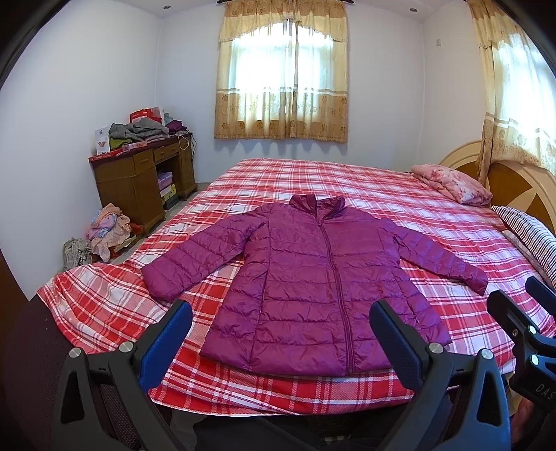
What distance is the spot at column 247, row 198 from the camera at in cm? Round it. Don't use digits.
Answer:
eighty-two centimetres
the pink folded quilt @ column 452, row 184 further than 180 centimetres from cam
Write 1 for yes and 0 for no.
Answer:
0
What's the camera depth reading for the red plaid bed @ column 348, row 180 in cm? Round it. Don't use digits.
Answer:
one hundred twelve centimetres
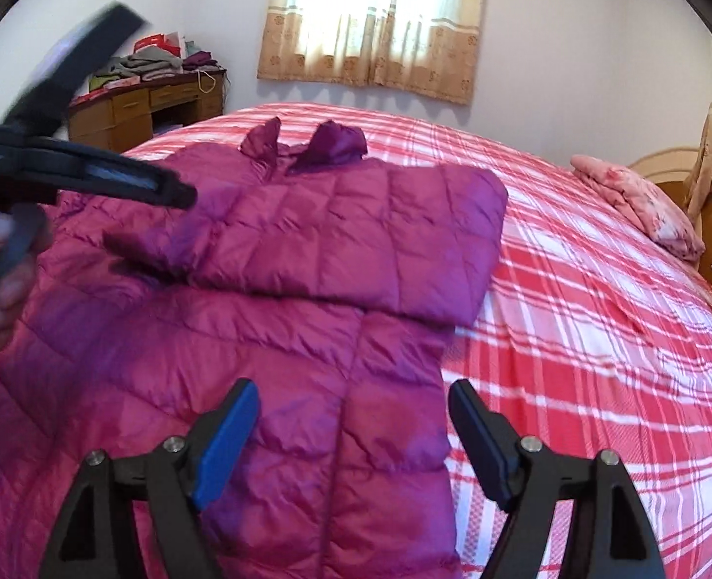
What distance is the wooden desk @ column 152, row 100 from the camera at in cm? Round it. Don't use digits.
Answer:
one hundred twenty centimetres
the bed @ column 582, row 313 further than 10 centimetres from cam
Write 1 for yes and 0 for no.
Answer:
1
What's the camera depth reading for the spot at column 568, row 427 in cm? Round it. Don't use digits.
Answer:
thirteen centimetres
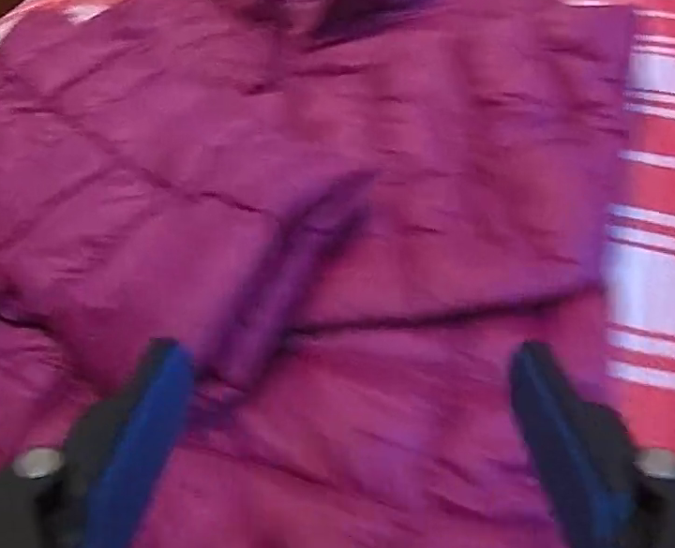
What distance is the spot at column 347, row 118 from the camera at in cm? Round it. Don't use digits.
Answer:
twenty-six centimetres
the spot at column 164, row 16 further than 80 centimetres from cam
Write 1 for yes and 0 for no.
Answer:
0
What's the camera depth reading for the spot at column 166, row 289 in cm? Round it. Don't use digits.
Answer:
nineteen centimetres
